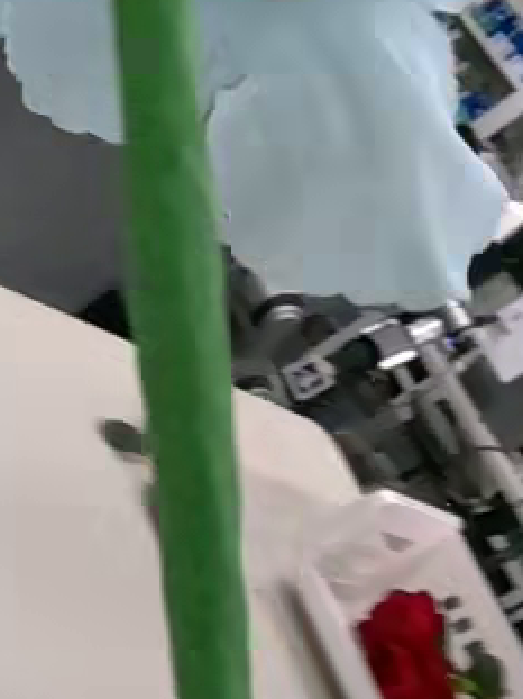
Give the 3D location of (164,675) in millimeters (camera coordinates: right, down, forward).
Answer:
(-59, 201, 538)

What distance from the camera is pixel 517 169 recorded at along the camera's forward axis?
7.832ft

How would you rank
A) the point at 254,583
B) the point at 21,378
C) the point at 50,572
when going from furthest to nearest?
the point at 254,583
the point at 21,378
the point at 50,572

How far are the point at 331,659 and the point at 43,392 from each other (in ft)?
1.059

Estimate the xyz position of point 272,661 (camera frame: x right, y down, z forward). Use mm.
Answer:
(9, 240, 672)

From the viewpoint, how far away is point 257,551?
769mm

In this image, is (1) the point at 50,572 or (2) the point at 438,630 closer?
(1) the point at 50,572

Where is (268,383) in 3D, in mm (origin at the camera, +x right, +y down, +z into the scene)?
(19, 96, 2510)

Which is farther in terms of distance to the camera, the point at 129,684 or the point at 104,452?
the point at 104,452

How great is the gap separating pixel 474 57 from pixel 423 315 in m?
4.876

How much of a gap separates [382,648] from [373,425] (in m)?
4.070

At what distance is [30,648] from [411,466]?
4271mm

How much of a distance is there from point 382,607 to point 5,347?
0.422 m

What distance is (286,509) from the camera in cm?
89.1

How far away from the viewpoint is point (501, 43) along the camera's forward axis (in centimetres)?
650.7

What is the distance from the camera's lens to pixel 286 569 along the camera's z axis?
801 millimetres

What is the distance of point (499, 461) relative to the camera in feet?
9.812

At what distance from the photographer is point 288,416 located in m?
1.093

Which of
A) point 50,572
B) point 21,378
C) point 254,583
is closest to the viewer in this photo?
point 50,572

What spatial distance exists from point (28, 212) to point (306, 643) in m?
2.278

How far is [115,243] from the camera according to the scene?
3271 mm

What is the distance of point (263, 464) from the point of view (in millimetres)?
907
